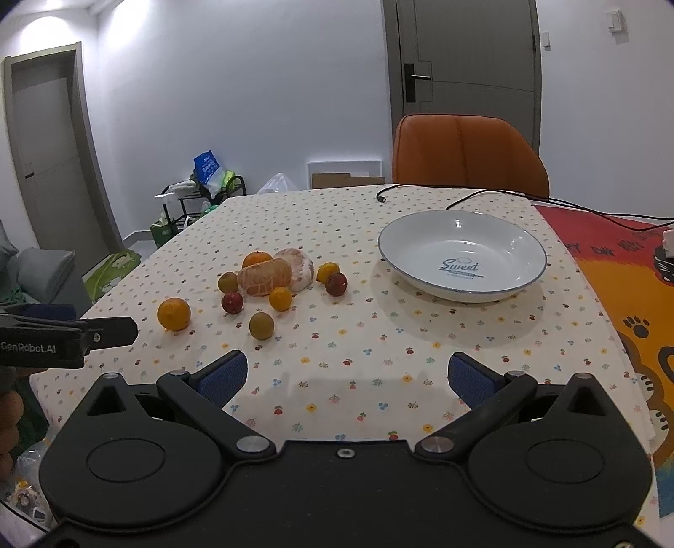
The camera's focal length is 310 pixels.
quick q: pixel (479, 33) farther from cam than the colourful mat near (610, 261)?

yes

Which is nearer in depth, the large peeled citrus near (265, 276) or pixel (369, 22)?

Pretty sure it's the large peeled citrus near (265, 276).

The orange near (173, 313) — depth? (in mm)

Close to 305 millimeters.

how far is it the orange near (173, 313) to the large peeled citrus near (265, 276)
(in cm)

approx 11 centimeters

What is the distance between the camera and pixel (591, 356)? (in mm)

Roughly 230 millimeters.

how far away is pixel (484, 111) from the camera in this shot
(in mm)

It's about 1484 millimeters away.

